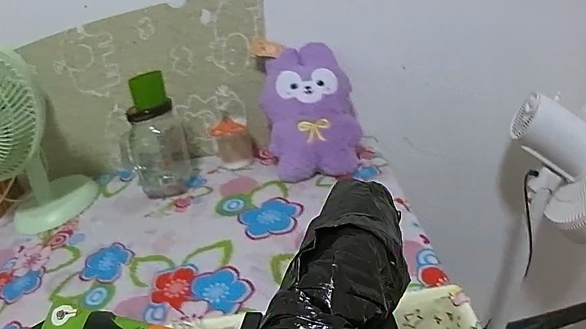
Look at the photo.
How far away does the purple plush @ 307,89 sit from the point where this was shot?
Approx. 582 mm

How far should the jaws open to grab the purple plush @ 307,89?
Approx. 120 mm

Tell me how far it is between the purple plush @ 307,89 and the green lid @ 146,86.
Approx. 231 mm

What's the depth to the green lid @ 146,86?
Approx. 520 mm

